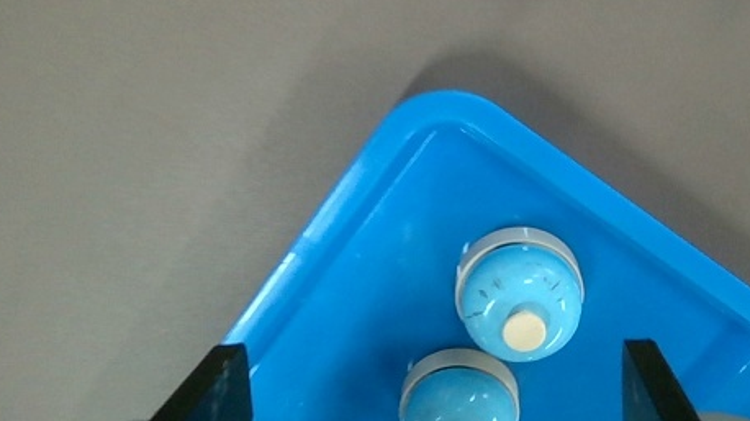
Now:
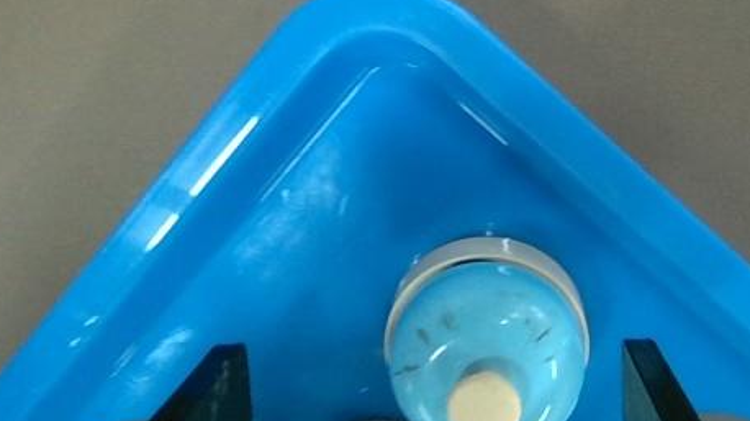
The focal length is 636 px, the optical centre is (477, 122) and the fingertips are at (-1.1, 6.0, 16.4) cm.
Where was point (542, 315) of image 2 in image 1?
[553, 273]
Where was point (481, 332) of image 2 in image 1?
[517, 288]
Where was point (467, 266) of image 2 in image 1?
[504, 248]
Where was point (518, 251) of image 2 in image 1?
[534, 235]
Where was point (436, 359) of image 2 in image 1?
[491, 307]
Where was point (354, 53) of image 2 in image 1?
[424, 131]
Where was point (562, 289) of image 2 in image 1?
[563, 255]
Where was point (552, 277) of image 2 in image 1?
[556, 249]
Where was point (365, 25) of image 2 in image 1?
[434, 118]
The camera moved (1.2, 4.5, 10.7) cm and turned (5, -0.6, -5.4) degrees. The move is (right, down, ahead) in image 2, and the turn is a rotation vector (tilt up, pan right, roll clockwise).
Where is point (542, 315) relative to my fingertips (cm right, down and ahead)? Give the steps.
Same point in image 1: (553, 273)
Lens distortion: small, but the shift is too small to rely on once the turn is undone
Depth by eye ~ 17.4 cm
Right of the camera = (x - centre x) * depth / focal length = (542 - 477) * 17.4 / 636 = 1.8 cm
Down from the camera = (y - centre y) * depth / focal length = (315 - 122) * 17.4 / 636 = 5.3 cm
Offset = (right, down, depth) - fingertips = (1.8, 5.3, 17.4) - (-1.1, 6.0, 16.4) = (2.9, -0.7, 1.0) cm
Is that point where the fingertips would close? maybe
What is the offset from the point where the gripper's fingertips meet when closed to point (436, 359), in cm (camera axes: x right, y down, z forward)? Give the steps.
Same point in image 1: (491, 307)
Lens distortion: small
Corrected for the turn = (491, 307) rotated by (-5, 0.6, 5.4) degrees = (478, 370)
Shift in x = 478 - 436 = 42 px
Pixels from centre = 478 - 477 = 1 px
Depth = (focal length * move right - pixels from centre * move ahead) / shift = (636 * 1.2 - 1 * 10.7) / 42 = (763.2 - 10.7) / 42 = 752.5 / 42 = 17.9 cm
Right of the camera = (x - centre x) * depth / focal length = (436 - 477) * 17.9 / 636 = -1.2 cm
Down from the camera = (y - centre y) * depth / focal length = (359 - 122) * 17.9 / 636 = 6.7 cm
Offset = (right, down, depth) - fingertips = (-1.2, 6.7, 17.9) - (-1.1, 6.0, 16.4) = (-0.1, 0.7, 1.5) cm
Is that point where the fingertips would close? maybe
